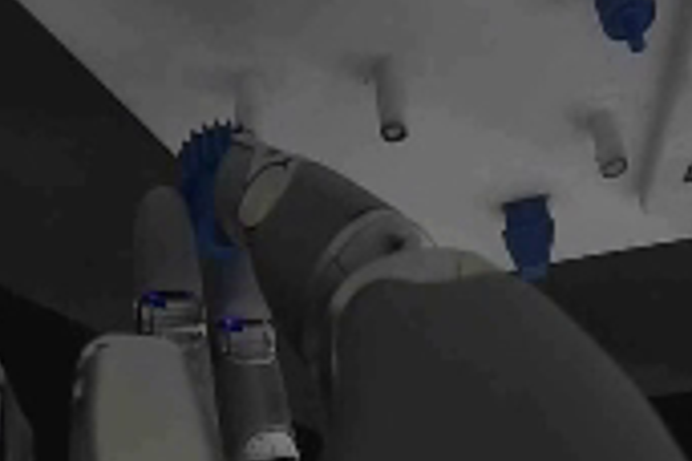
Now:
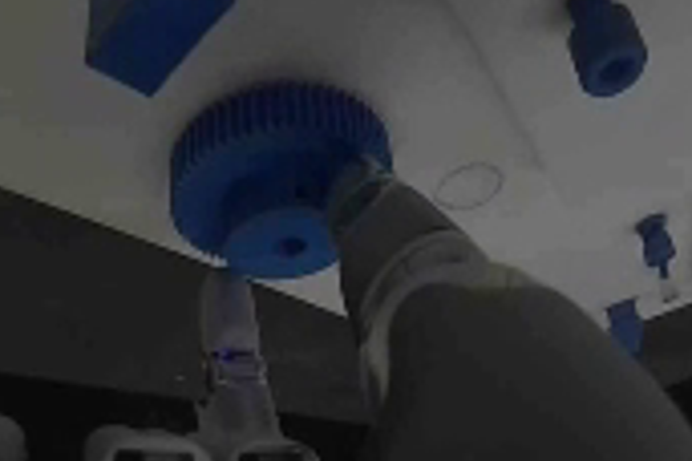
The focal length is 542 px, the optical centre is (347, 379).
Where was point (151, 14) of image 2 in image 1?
moved
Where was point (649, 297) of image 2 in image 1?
[565, 206]
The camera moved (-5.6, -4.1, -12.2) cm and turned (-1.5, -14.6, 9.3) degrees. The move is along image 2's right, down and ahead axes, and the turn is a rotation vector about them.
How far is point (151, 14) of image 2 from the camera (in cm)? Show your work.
Same point in image 1: it moved, so can't triangulate
Depth ≈ 6.4 cm
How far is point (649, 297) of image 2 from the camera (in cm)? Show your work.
Same point in image 1: (565, 206)
Lens distortion: too large to triangulate
Depth ≈ 30.5 cm
